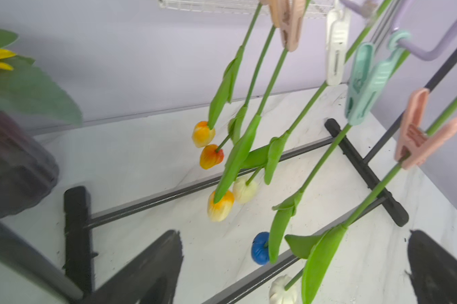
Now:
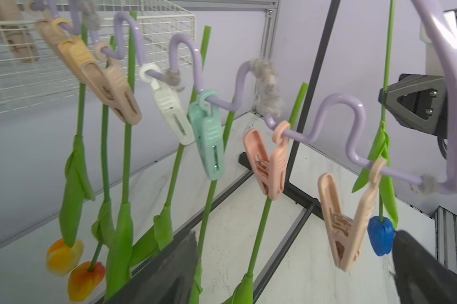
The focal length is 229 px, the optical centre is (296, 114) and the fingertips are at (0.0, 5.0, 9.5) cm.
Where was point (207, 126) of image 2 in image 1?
[381, 69]
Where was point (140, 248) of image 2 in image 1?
[253, 156]
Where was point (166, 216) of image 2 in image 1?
[283, 141]
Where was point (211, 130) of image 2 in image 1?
[381, 74]
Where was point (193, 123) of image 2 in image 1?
[356, 64]
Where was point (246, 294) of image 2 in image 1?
[335, 241]
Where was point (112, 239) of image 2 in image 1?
[238, 138]
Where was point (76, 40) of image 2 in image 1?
out of view
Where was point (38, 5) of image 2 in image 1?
out of view
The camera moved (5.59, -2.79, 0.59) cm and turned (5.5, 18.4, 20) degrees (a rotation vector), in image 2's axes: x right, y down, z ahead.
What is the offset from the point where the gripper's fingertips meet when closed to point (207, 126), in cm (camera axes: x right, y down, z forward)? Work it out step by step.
Same point in image 1: (381, 69)
Lens distortion: small
Without the rotation = (381, 69) rotated by (-5.5, -18.4, -20) degrees = (289, 81)
Disparity in x = 289 - 207 = 82 px
Pixels from centre = 289 - 296 = -7 px
Depth = (focal length * move right - pixels from centre * move ahead) / disparity = (229 * 5.59 - (-7) * 0.59) / 82 = (1280.11 - (-4.13)) / 82 = 1284.24 / 82 = 15.7 cm
Right of the camera = (x - centre x) * depth / focal length = (207 - 296) * 15.7 / 229 = -6.1 cm
Down from the camera = (y - centre y) * depth / focal length = (126 - 114) * 15.7 / 229 = 0.8 cm
From the fingertips = (right, down, depth) - fingertips = (-6.1, 0.8, 15.7) - (0.0, 5.0, 9.5) = (-6.1, -4.2, 6.2) cm
Between the fingers? no
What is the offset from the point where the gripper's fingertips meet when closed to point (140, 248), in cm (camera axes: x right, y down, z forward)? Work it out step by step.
Same point in image 1: (253, 156)
Lens distortion: small
Without the rotation = (253, 156) rotated by (-5.5, -18.4, -20) degrees = (193, 213)
Disparity in x = 193 - 140 = 53 px
Pixels from centre = 193 - 296 = -103 px
Depth = (focal length * move right - pixels from centre * move ahead) / disparity = (229 * 5.59 - (-103) * 0.59) / 53 = (1280.11 - (-60.77)) / 53 = 1340.88 / 53 = 25.3 cm
Right of the camera ~ -17.4 cm
Down from the camera ~ 13.9 cm
From the fingertips = (right, down, depth) - fingertips = (-17.4, 13.9, 25.3) - (0.0, 5.0, 9.5) = (-17.4, 8.9, 15.8) cm
Between the fingers? no
